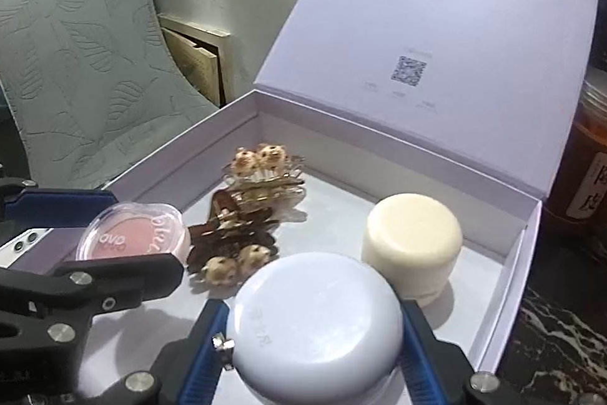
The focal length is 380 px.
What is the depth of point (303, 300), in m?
0.100
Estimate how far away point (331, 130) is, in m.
0.268
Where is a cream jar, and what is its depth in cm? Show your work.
Pixel: (411, 250)
Edge pixels: (364, 228), (455, 263)
Size in pixels = √((455 − 364)² + (263 − 228)²) = 97 px
Real size ≈ 5.1 cm
Depth = focal length × real size ÷ size in pixels = 380 × 5.1 ÷ 97 = 20.0 cm
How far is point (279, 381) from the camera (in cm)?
8.7
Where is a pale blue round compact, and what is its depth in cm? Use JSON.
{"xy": [317, 337], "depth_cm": 9.2}
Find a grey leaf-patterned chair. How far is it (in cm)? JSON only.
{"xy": [83, 56], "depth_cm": 67.7}
